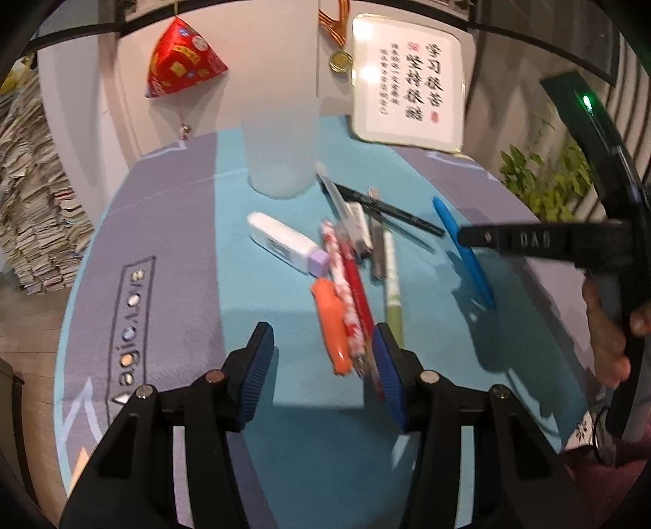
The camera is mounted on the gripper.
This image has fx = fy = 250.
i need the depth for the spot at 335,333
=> 14.5 centimetres
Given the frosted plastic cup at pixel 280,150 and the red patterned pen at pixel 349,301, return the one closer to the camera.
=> the red patterned pen
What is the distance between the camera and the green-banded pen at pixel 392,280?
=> 17.4 centimetres
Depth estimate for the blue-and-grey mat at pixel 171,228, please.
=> 21.5 centimetres
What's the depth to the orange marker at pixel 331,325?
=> 14.8 centimetres
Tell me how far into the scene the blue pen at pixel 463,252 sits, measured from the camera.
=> 18.4 centimetres
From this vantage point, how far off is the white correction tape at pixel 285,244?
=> 17.7 centimetres
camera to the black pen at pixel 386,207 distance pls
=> 21.7 centimetres
